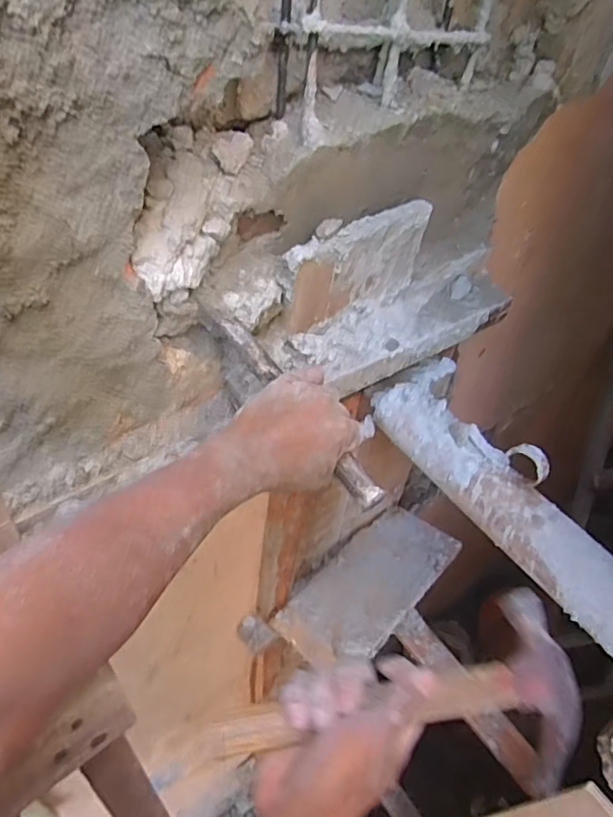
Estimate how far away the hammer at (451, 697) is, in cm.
37.9
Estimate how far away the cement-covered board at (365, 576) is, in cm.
107.3
